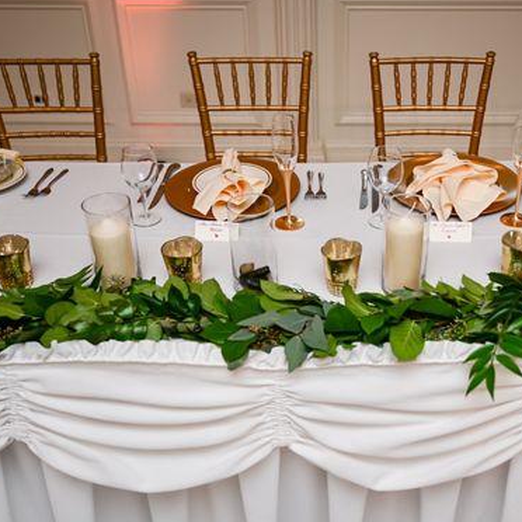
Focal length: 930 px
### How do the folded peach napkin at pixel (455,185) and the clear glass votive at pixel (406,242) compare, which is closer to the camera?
The clear glass votive is nearer.

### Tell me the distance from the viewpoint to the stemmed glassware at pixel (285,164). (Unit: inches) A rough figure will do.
82 in from the camera.

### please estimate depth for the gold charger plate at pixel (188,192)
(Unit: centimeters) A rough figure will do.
Around 221 cm.

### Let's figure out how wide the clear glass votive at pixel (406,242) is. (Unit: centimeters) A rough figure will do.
It's about 8 cm across.

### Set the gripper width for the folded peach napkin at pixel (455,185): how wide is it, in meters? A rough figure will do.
Looks like 0.21 m.

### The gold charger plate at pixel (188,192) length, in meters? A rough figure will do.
Probably 0.32 m.

